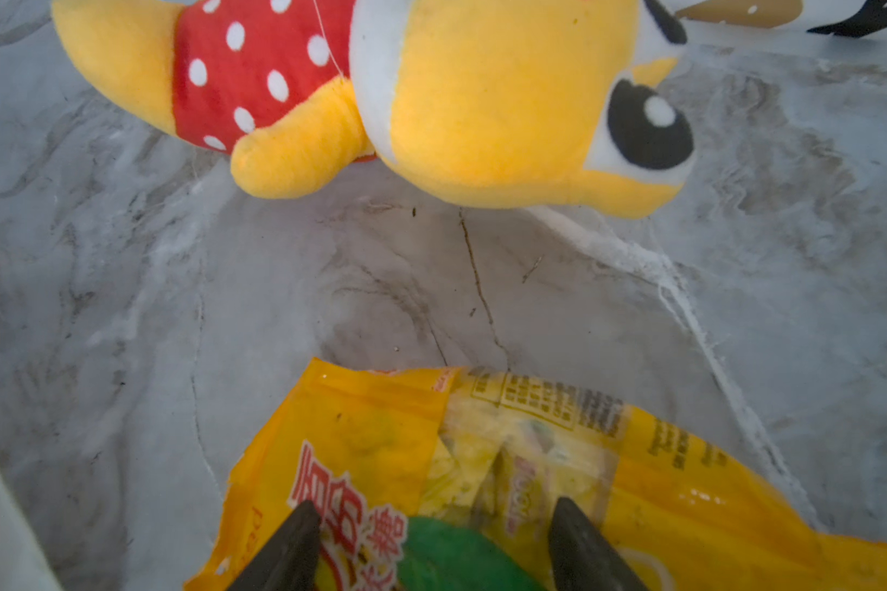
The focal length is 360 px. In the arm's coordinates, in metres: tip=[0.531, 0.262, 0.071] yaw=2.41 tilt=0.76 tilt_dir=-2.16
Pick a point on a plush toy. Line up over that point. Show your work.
Plush toy: pixel (492, 88)
Where the gripper would land: (432, 519)
Error right in the picture ≈ 0.020 m
Error up in the picture ≈ 0.101 m
Picture right, in the arm's axes = (cos(yaw), sin(yaw)) = (cos(2.41), sin(2.41)) = (-0.744, 0.668)
Picture up, in the arm's axes = (-sin(yaw), cos(yaw)) = (-0.668, -0.744)
Move = error right × picture right + error up × picture up = 0.020 × (-0.744, 0.668) + 0.101 × (-0.668, -0.744) = (-0.082, -0.062) m
New position = tip + move = (0.531, 0.262) + (-0.082, -0.062) = (0.449, 0.200) m
Length of the move = √((-0.082)² + (-0.062)²) = 0.103 m
Lined up already (within 0.02 m)? 0.103 ≥ 0.02, so no
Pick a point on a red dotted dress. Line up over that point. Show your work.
Red dotted dress: pixel (261, 40)
Where the gripper would land: (432, 519)
Error right in the picture ≈ -0.056 m
Error up in the picture ≈ 0.140 m
Picture right, in the arm's axes = (cos(yaw), sin(yaw)) = (cos(2.41), sin(2.41)) = (-0.744, 0.668)
Picture up, in the arm's axes = (-sin(yaw), cos(yaw)) = (-0.668, -0.744)
Move = error right × picture right + error up × picture up = -0.056 × (-0.744, 0.668) + 0.140 × (-0.668, -0.744) = (-0.052, -0.142) m
New position = tip + move = (0.531, 0.262) + (-0.052, -0.142) = (0.479, 0.120) m
Length of the move = √((-0.052)² + (-0.142)²) = 0.151 m
Lined up already (within 0.02 m)? 0.151 ≥ 0.02, so no
